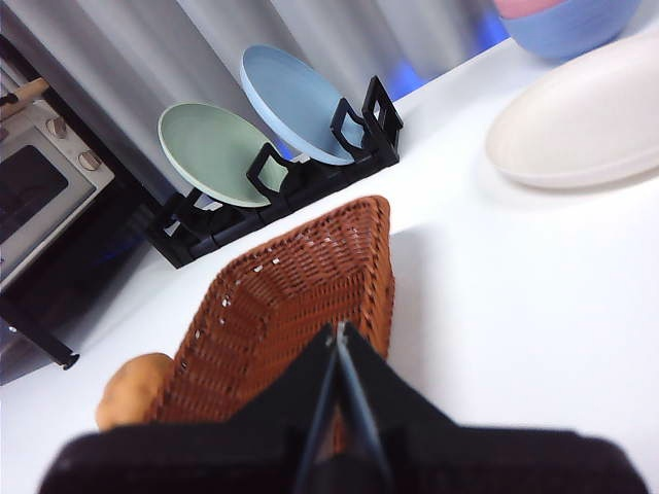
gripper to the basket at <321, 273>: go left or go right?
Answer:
Left
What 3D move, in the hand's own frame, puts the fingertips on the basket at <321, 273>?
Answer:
Left: 1.5 cm, down: 10.8 cm and forward: 28.8 cm
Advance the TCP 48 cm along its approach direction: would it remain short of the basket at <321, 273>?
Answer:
No
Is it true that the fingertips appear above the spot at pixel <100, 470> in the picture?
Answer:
Yes
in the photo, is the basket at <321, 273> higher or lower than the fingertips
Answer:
Higher
